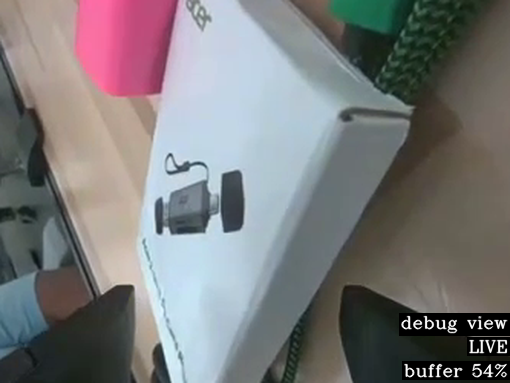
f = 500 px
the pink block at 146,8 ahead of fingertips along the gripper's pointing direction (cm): 5
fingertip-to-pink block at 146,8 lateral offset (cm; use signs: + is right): -2
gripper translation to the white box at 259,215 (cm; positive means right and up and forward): (0, 2, 0)
